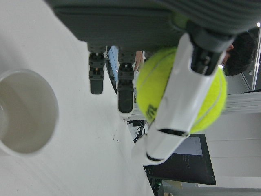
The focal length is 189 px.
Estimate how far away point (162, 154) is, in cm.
11.0
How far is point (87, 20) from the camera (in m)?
0.082
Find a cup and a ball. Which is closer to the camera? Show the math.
Cup: at (24, 112), depth ≈ 25.9 cm
Ball: at (211, 97), depth ≈ 10.5 cm
Compare the depths: 10.5 < 25.9
Closer to the camera: ball
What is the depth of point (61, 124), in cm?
38.7
